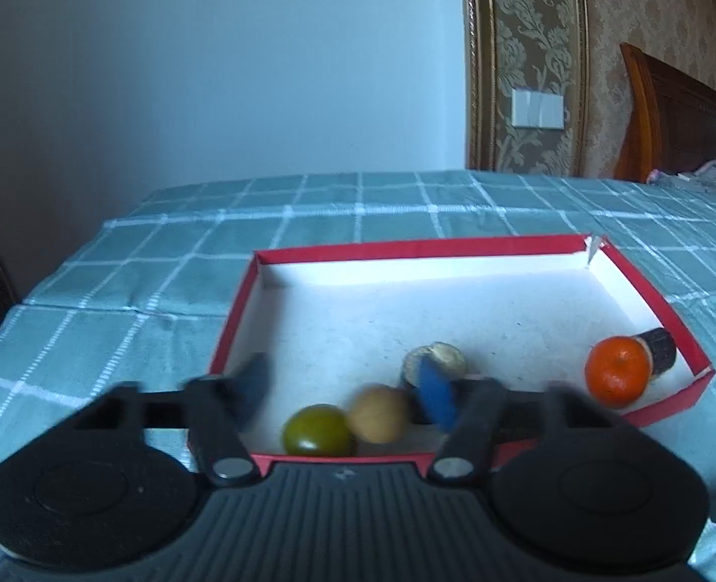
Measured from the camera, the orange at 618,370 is 7.0 inches away.
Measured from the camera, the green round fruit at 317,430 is 6.4 inches away.
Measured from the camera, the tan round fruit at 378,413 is 6.7 inches away.
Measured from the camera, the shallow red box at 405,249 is 12.2 inches away.
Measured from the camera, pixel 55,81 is 20.5 inches away.
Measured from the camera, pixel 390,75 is 28.6 inches away.
